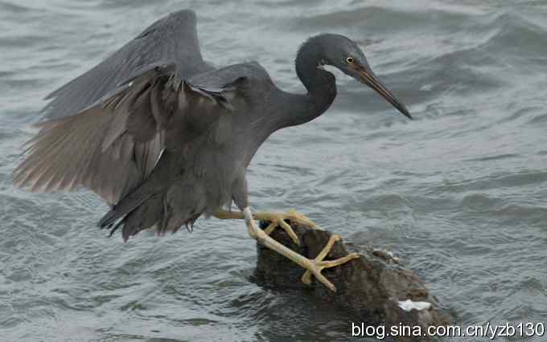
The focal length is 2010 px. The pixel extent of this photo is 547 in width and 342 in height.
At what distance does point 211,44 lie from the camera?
19094mm

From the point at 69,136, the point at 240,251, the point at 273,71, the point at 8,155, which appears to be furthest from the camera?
the point at 273,71

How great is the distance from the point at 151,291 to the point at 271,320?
979 millimetres

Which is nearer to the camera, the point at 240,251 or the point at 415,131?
the point at 240,251

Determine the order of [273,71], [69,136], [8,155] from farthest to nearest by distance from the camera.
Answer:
1. [273,71]
2. [8,155]
3. [69,136]

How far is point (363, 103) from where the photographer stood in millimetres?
16266

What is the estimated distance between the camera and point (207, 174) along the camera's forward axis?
1062cm

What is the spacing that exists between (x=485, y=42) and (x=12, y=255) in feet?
24.0

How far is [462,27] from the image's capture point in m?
18.7

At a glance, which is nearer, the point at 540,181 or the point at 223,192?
the point at 223,192

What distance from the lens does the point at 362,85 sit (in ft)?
55.5

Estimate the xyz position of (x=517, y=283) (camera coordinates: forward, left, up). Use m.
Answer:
(10.37, -1.26, -0.58)

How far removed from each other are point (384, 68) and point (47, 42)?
14.2ft

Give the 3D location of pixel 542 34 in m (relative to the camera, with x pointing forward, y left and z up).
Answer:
(17.69, -2.37, 1.21)

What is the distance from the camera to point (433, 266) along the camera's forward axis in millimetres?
10875

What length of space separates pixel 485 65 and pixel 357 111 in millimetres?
1551

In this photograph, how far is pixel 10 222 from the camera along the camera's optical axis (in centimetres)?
1240

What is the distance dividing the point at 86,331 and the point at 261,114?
5.34ft

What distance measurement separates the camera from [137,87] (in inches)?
349

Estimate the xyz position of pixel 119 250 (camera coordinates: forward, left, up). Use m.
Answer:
(11.82, 0.90, -0.47)

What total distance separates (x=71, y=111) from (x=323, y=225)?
2.28 meters

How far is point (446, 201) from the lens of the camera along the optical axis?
1259 centimetres

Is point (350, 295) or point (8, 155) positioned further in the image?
point (8, 155)
